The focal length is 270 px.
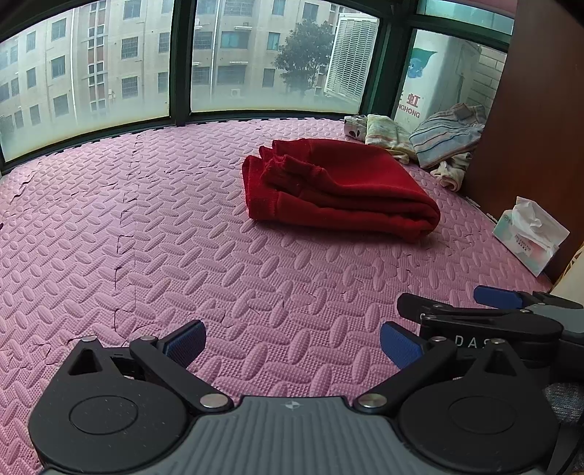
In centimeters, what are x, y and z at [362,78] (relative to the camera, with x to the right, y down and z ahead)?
(23.1, -59.7, 74.1)

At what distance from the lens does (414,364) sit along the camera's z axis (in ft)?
0.241

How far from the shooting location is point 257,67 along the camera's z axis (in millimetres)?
609

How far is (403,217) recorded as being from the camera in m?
0.325

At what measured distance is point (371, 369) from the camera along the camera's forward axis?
20.0 cm

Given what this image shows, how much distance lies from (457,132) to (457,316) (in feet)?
1.825

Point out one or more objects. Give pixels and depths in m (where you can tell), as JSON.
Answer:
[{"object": "brown cabinet", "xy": [540, 110]}, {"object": "red garment", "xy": [339, 188], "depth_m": 0.306}]

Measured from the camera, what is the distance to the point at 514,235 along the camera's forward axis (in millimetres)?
341

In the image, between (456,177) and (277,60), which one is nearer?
(456,177)

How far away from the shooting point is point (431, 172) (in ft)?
1.762

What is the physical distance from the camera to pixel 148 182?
37.3 centimetres

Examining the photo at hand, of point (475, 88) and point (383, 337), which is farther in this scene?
point (475, 88)

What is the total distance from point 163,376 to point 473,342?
149mm

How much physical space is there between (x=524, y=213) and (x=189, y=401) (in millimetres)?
494

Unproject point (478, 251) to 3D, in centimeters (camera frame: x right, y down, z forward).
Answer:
(28.4, -0.9, 34.7)

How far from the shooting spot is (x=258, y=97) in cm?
67.7

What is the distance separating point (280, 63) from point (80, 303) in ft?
2.452

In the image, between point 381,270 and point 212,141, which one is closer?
point 381,270
